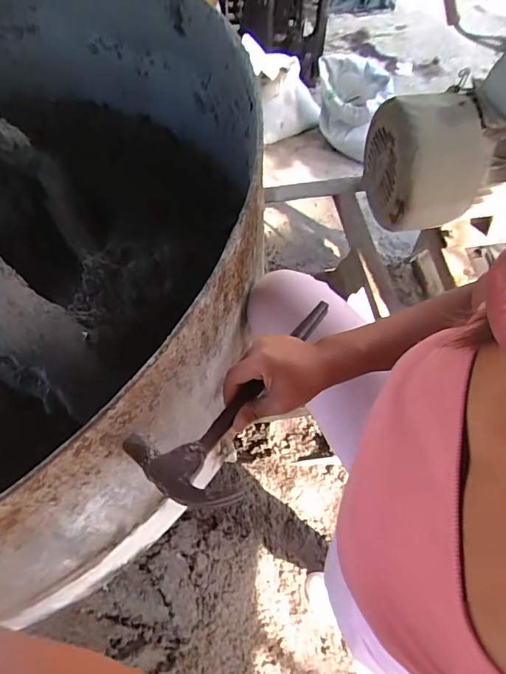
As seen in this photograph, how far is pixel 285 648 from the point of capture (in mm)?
1123

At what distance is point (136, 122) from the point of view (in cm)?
126.4

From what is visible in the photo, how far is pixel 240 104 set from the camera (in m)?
0.76

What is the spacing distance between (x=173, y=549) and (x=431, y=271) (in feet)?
3.22

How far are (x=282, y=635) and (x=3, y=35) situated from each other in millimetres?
1696

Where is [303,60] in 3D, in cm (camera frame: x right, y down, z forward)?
(27.0, -147.9, 237.7)

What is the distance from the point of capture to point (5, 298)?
0.55m

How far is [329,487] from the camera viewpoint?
1380 millimetres

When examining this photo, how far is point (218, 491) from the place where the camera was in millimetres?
1162

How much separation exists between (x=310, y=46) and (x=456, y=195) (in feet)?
6.46

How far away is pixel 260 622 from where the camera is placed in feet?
3.59

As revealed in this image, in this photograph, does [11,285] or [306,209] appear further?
[306,209]

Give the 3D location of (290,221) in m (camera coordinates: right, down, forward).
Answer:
(0.162, -0.502, 1.933)

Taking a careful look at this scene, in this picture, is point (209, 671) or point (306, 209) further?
point (306, 209)

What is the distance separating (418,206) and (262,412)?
57.4cm

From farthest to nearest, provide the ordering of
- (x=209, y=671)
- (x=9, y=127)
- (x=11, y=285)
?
(x=209, y=671)
(x=9, y=127)
(x=11, y=285)

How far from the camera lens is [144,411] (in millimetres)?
474

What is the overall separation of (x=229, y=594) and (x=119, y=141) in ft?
4.12

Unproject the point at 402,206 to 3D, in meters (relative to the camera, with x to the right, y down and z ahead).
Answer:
(0.281, -0.245, 0.836)

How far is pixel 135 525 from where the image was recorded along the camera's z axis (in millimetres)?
680

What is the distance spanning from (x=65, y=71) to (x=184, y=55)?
0.43 meters

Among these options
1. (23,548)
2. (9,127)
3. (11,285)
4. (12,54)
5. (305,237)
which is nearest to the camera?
(23,548)

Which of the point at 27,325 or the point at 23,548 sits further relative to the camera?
the point at 27,325
